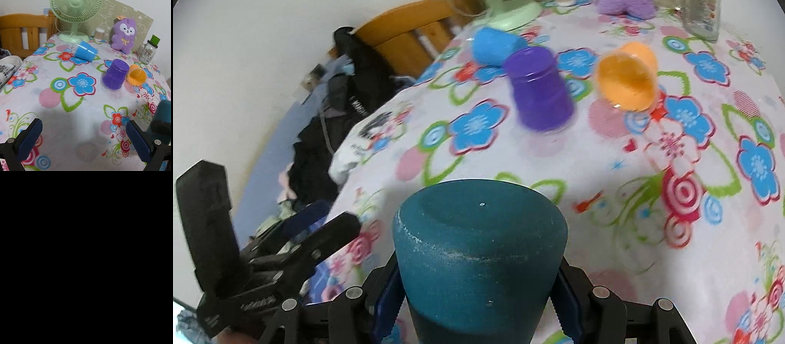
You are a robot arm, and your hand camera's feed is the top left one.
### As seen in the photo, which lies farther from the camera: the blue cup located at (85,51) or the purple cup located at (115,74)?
My answer is the blue cup.

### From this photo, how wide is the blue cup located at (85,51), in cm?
I'd estimate 7.2 cm.

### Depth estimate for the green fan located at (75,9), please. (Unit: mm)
304 mm.

